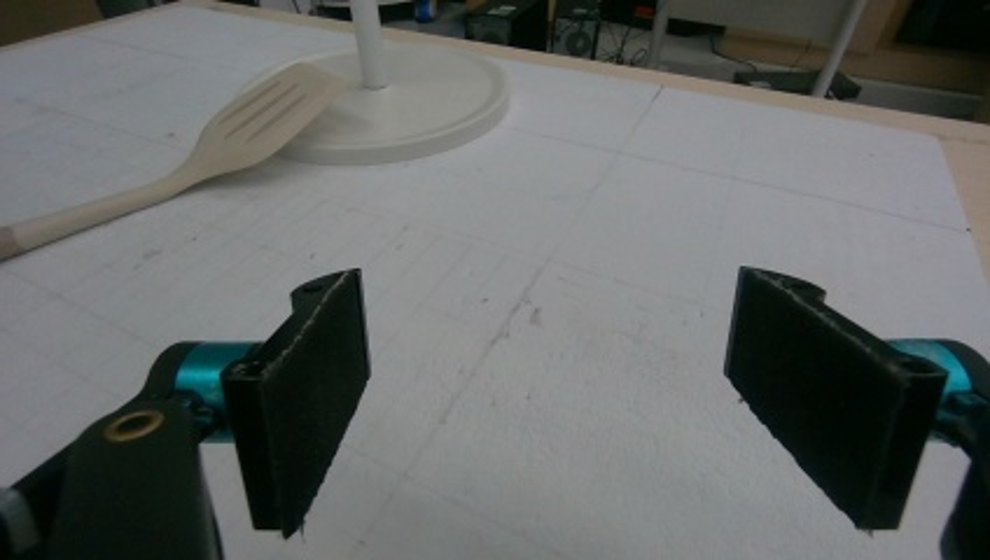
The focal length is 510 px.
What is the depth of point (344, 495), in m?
0.166
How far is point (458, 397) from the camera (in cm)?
19.4
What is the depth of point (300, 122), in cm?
31.9
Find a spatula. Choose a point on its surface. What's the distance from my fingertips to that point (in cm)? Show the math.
Where the fingertips would meet: at (534, 309), depth: about 11.2 cm
Spatula: at (234, 129), depth: about 33.1 cm
Forward = object depth - fingertip depth = 33.1 - 11.2 = 21.9 cm
Right of the fingertips: about -17.9 cm
Down from the fingertips: about -10.5 cm
Distance = sqrt(forward^2 + right^2 + down^2) = sqrt(21.9^2 + (-17.9)^2 + (-10.5)^2) = 30.2 cm
